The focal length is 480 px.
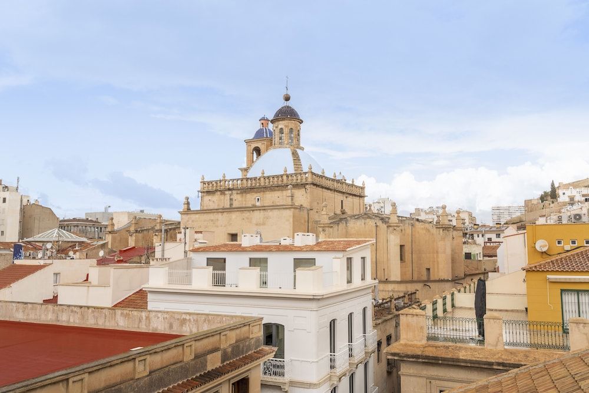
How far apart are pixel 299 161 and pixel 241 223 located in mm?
7119

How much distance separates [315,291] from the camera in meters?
16.3

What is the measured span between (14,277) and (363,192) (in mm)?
29160

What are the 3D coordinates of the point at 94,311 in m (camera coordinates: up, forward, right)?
(-3.60, 14.95, -6.23)

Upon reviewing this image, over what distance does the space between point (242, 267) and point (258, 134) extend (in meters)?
31.6

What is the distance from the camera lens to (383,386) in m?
24.3

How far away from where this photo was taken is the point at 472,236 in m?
78.0

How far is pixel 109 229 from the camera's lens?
149 ft

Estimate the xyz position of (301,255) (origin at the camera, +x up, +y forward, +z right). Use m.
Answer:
(-2.34, 19.09, 0.27)

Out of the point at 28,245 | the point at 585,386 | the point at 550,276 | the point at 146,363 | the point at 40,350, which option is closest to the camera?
the point at 585,386

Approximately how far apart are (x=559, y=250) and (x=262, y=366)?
1217 cm

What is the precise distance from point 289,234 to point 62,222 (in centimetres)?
5636

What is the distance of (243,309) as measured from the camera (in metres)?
17.5

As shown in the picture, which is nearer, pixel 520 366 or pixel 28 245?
pixel 520 366

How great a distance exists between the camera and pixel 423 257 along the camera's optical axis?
3397 cm

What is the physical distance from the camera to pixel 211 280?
18.5 metres

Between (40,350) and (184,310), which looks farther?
(184,310)

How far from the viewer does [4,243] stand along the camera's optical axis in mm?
38812

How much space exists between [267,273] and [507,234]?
17838mm

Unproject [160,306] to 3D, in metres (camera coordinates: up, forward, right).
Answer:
(-4.36, 19.11, -5.33)

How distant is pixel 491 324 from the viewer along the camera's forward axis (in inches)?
550

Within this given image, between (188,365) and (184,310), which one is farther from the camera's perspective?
(184,310)

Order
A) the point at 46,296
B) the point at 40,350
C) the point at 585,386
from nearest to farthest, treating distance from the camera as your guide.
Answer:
the point at 585,386 < the point at 40,350 < the point at 46,296
